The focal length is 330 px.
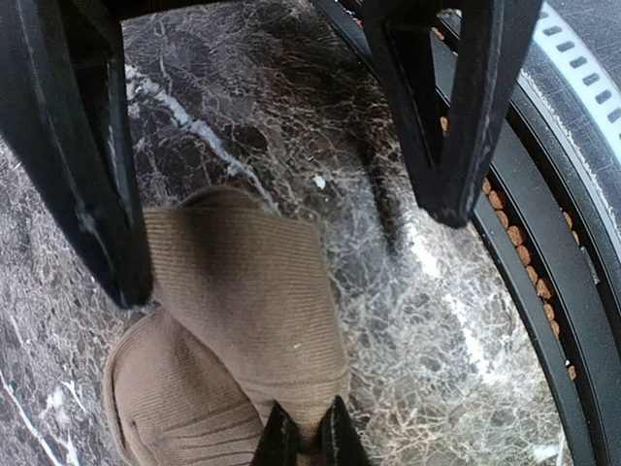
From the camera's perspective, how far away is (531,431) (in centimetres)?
9.4

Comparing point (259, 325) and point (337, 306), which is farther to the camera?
point (337, 306)

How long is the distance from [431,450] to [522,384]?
0.042 metres

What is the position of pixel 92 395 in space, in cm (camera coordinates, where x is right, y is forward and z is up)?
(-9.0, 11.1, -6.9)

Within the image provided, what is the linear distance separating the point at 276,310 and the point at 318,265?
0.062 ft

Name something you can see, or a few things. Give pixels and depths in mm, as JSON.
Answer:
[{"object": "tan sock", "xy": [244, 292], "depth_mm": 80}]

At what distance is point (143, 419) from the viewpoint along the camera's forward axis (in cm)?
10.2

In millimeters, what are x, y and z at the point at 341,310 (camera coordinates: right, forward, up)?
(13, 109, -25)

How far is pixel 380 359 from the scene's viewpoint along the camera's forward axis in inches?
4.14

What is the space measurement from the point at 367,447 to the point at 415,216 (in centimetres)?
8.4

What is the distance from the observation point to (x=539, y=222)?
10.7 centimetres

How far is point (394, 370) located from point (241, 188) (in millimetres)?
84

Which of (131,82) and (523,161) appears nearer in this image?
(523,161)

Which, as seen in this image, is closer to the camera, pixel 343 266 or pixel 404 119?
pixel 404 119

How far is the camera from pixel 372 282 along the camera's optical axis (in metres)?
0.110

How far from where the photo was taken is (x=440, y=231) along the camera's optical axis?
0.111 m

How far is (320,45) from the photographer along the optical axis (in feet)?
0.418

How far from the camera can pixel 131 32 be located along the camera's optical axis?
14.1 cm
